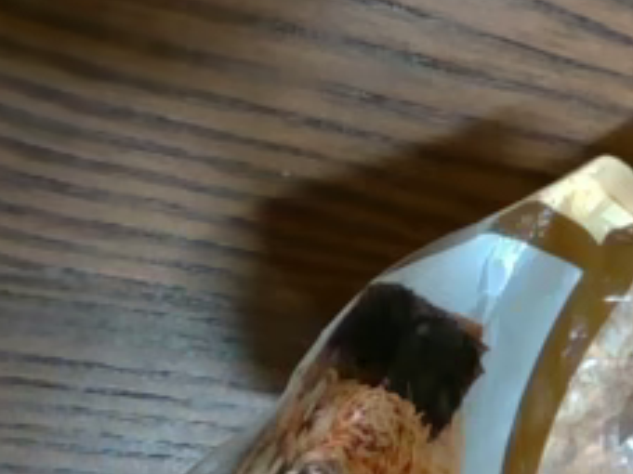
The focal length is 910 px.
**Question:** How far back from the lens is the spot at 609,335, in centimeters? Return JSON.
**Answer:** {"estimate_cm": 10.3}

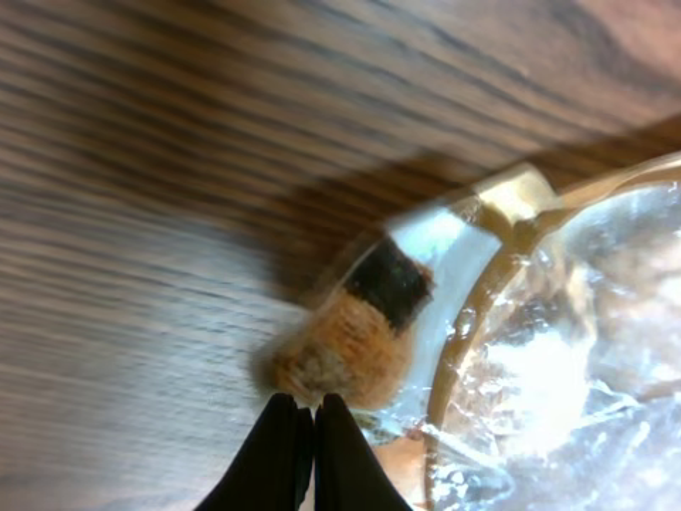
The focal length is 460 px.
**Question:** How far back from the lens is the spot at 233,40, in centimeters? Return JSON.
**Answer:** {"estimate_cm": 8.8}

